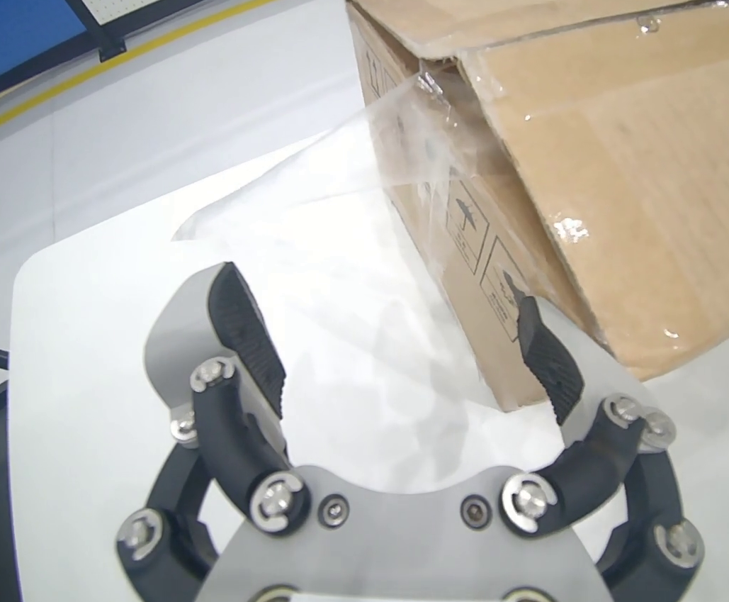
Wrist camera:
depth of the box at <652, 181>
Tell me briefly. Estimated at 9.4 centimetres.
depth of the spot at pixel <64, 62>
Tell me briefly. Estimated at 166.3 centimetres.
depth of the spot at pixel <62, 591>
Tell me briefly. Estimated at 24.8 centimetres.
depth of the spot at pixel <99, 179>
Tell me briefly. Estimated at 130.0 centimetres.
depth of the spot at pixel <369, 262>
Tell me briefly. Estimated at 30.1 centimetres.
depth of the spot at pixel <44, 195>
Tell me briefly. Estimated at 131.1 centimetres.
